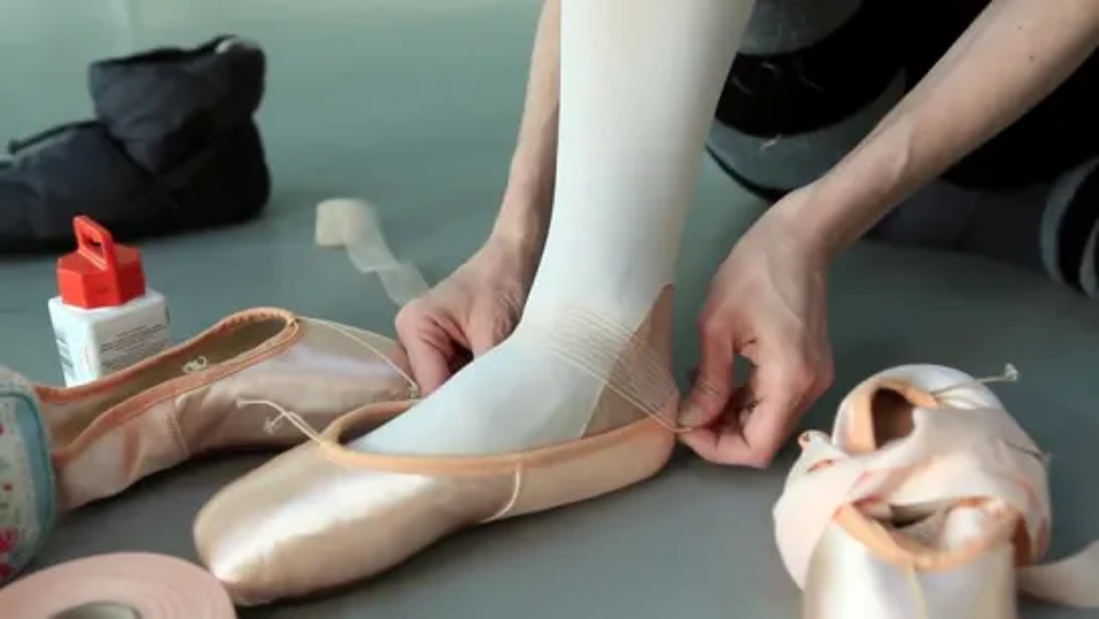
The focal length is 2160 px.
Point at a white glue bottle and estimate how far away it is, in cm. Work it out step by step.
Location: (103, 307)
Endpoints: (97, 224), (109, 374)
Size in the image = √((109 − 97)² + (374 − 224)²) = 150 px
Real size ≈ 7.6 cm
Distance = focal length × real size / size in the image = 2160 × 7.6 / 150 = 109.4 cm
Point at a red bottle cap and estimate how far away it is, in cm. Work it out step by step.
Location: (99, 269)
Endpoints: (73, 228), (136, 297)
Size in the image = √((136 − 73)² + (297 − 228)²) = 93 px
Real size ≈ 4.7 cm
Distance = focal length × real size / size in the image = 2160 × 4.7 / 93 = 109.2 cm
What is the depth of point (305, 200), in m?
1.51
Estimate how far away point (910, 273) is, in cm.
131.8
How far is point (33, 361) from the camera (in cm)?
121.2
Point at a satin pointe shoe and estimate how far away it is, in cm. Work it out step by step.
Location: (418, 494)
Endpoints: (200, 555), (676, 406)
Size in the image = √((676 − 200)² + (555 − 406)²) = 499 px
Real size ≈ 22.7 cm
Distance = focal length × real size / size in the image = 2160 × 22.7 / 499 = 98.3 cm
